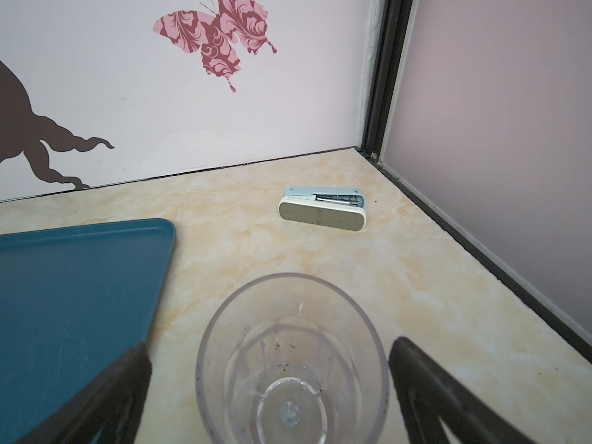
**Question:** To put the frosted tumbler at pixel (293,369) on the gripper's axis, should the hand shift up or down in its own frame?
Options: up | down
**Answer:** down

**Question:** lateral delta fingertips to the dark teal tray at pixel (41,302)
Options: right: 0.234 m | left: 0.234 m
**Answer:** left: 0.234 m

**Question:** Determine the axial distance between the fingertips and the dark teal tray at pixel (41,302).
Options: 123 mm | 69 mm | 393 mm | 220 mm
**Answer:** 123 mm

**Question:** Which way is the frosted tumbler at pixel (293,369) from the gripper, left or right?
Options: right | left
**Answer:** right

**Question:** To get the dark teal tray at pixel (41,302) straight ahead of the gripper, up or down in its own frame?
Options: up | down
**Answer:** down

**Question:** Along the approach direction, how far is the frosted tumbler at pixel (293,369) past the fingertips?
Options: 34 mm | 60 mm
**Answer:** 60 mm

